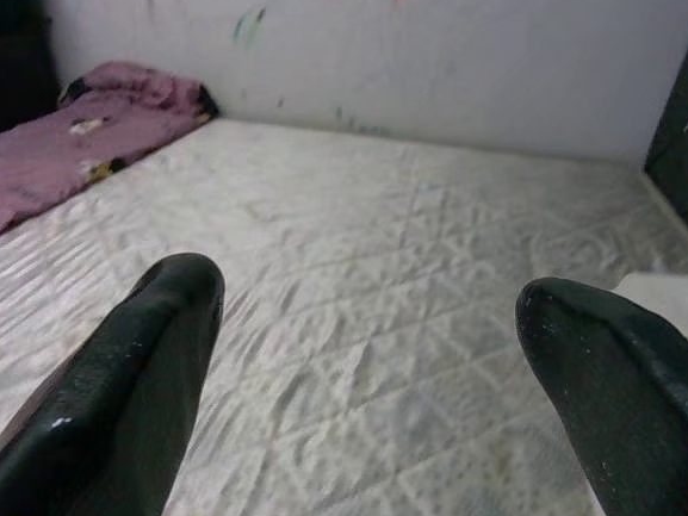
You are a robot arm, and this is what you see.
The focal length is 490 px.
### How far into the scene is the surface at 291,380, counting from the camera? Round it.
61 centimeters from the camera.

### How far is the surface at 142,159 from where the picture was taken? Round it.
About 122 centimeters from the camera.

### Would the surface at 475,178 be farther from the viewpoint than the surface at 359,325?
yes

